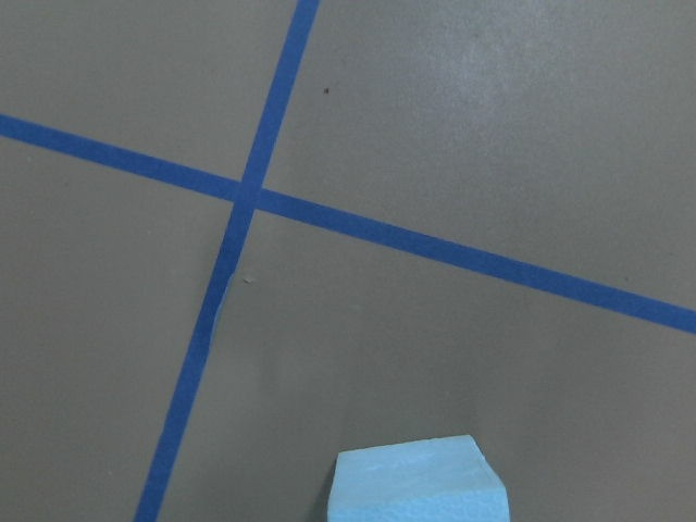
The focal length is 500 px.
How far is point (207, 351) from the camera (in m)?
0.228
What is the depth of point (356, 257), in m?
0.228
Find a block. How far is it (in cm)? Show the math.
Position in the image: (436, 479)
Edge pixels: (334, 478), (499, 478)
Apparent span = 499 - 334 = 165 px
Actual span ≈ 6.1 cm
Distance = focal length · actual span / apparent span = 500 · 6.1 / 165 = 18.5 cm
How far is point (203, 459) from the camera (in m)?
0.226
